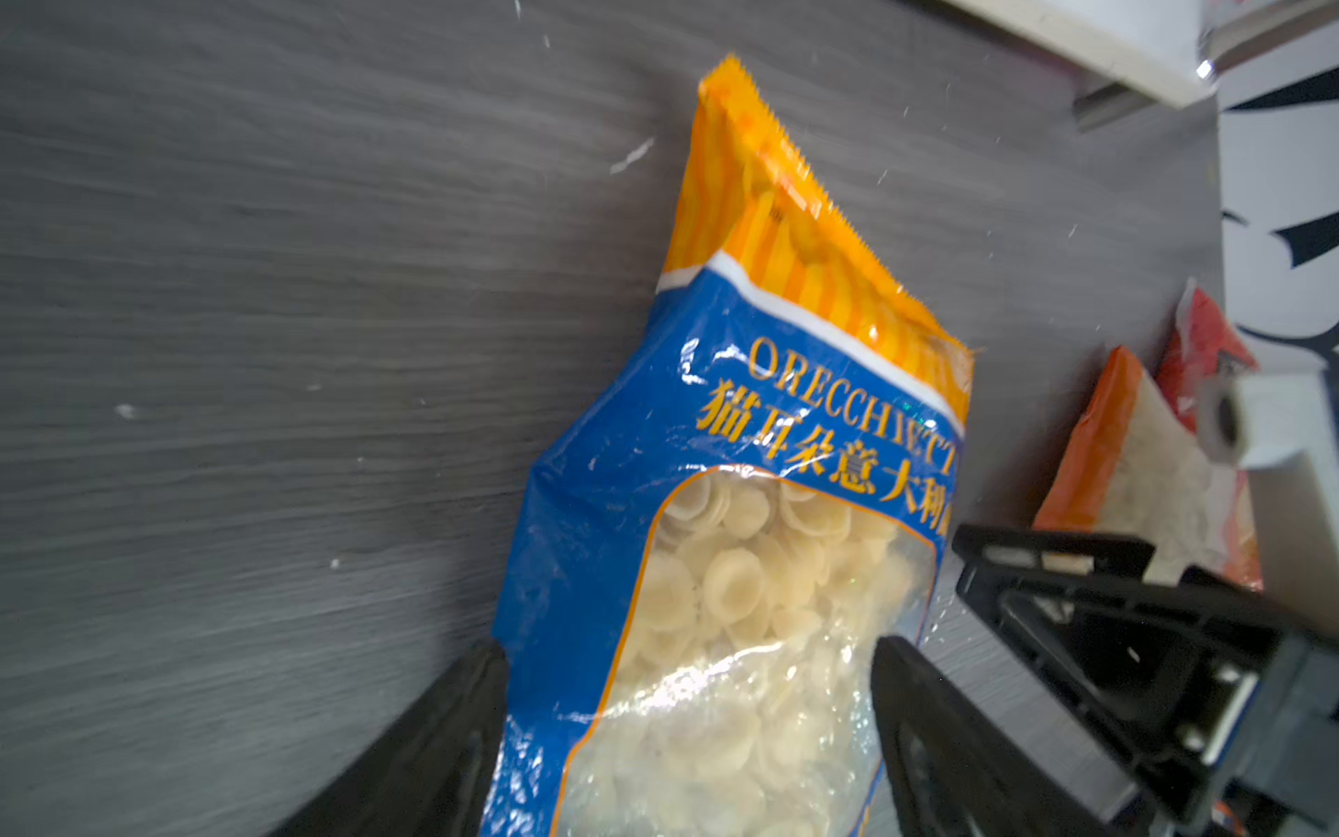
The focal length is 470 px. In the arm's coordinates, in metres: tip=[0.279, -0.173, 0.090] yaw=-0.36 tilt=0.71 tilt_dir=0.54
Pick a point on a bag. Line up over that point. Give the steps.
Bag: at (802, 379)
Where the gripper would land: (574, 570)
Gap right in the image ≈ 0.056 m
Gap up in the image ≈ 0.061 m
Image right, in the arm's axes = (cos(yaw), sin(yaw)) = (cos(-0.36), sin(-0.36)) = (0.936, -0.352)
Image up, in the arm's axes = (-sin(yaw), cos(yaw)) = (0.352, 0.936)
Move = gap right · image right + gap up · image up = 0.056 · (0.936, -0.352) + 0.061 · (0.352, 0.936) = (0.074, 0.037) m
New position = tip + move = (0.279, -0.173) + (0.074, 0.037) = (0.353, -0.136) m
Distance to move = √(0.074² + 0.037²) = 0.083 m
Lined up before moving (within 0.02 m)? 0.083 ≥ 0.02, so no
